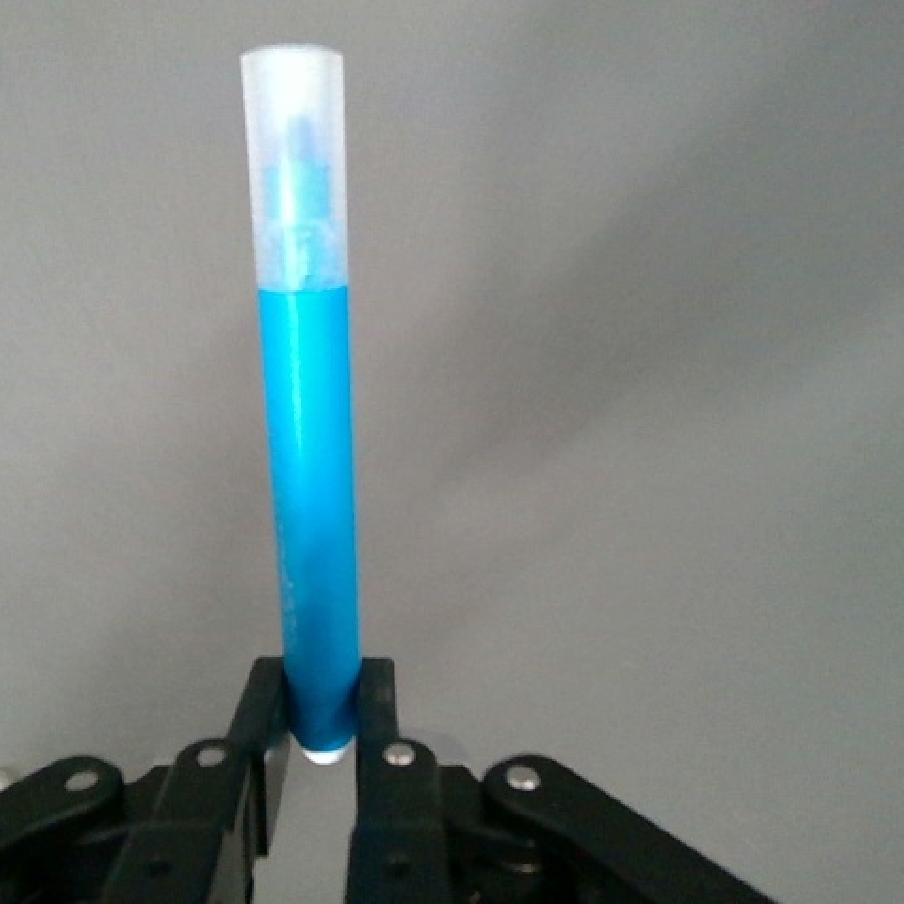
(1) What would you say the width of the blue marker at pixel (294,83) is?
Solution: 1.4 cm
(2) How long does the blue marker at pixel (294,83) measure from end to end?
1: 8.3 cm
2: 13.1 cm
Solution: 2
